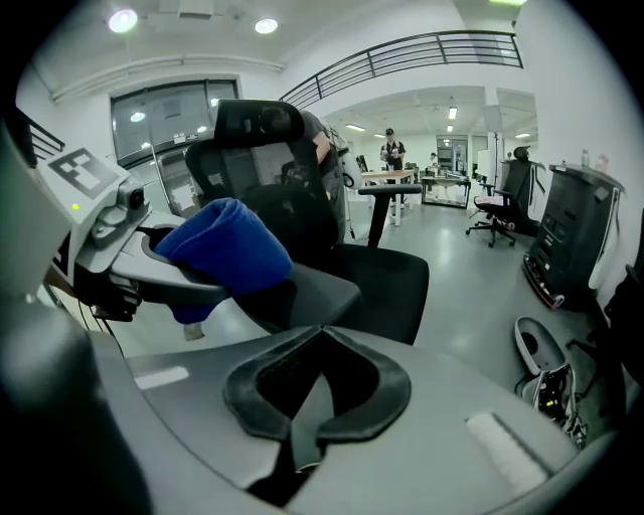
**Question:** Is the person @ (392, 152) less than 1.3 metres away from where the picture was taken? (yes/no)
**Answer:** no

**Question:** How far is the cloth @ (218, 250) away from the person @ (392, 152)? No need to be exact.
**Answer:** It comes to 3.3 metres.

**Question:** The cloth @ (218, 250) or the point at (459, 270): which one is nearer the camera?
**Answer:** That's the cloth @ (218, 250).

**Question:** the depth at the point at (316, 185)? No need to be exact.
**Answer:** It's roughly 0.6 metres from the lens.

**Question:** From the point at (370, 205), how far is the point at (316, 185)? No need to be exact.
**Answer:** Around 3.1 metres.

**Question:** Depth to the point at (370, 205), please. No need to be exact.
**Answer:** It's about 3.4 metres away.

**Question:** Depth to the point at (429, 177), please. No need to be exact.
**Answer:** The point at (429, 177) sits about 2.7 metres away.

